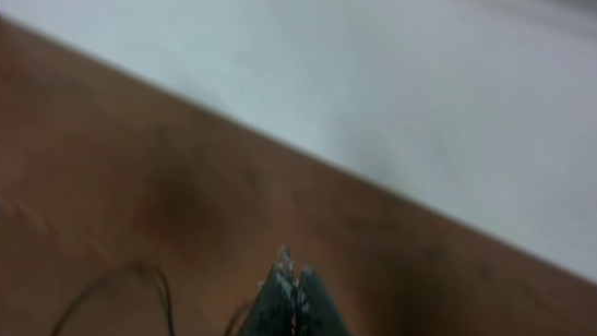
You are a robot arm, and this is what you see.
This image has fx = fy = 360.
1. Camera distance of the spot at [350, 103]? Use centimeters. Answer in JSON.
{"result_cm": 57.2}
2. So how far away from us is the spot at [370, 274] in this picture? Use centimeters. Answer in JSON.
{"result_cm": 55.2}
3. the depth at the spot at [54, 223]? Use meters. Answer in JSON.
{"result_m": 0.511}
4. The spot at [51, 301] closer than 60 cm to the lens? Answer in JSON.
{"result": true}
